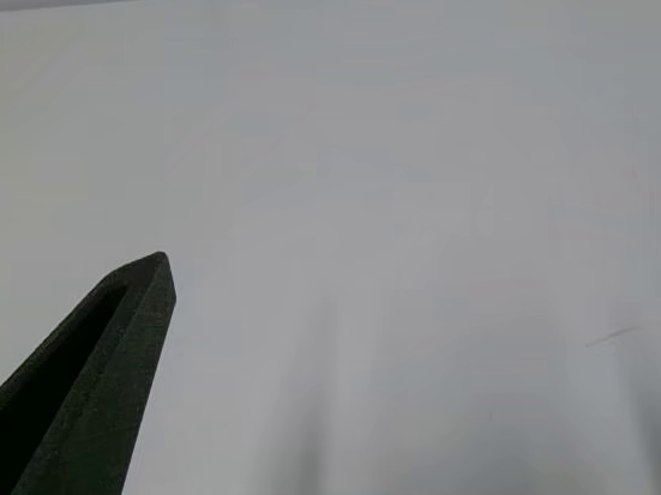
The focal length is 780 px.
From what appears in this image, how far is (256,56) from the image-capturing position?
49.4 centimetres

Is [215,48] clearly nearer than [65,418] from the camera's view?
No

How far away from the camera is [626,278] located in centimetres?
28.3

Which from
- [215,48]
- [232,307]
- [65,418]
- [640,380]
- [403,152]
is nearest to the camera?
[65,418]

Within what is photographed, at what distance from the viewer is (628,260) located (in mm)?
292

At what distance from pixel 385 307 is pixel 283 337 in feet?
0.129

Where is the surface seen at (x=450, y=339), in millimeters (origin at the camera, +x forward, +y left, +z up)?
(270, -43, -33)

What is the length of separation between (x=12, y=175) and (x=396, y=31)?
244 mm

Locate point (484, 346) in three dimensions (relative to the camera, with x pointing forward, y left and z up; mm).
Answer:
(266, -54, -35)

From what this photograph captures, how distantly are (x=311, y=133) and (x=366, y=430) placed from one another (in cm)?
20.1

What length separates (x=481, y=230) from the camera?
0.320m

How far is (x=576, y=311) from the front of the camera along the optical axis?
273 millimetres

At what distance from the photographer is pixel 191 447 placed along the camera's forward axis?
0.247 metres

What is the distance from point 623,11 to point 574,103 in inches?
5.20

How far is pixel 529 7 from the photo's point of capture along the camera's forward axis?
0.509m

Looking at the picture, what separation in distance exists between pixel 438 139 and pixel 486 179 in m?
0.044

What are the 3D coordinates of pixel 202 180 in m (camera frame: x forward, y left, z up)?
(0.381, 0.060, 0.031)

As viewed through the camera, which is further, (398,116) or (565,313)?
(398,116)

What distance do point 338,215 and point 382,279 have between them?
0.050 meters

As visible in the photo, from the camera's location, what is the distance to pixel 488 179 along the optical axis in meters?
0.351

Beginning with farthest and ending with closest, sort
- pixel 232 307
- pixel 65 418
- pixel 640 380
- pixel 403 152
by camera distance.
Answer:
1. pixel 403 152
2. pixel 232 307
3. pixel 640 380
4. pixel 65 418

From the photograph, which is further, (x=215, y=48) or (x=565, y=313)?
(x=215, y=48)

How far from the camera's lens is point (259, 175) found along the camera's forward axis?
1.243 feet
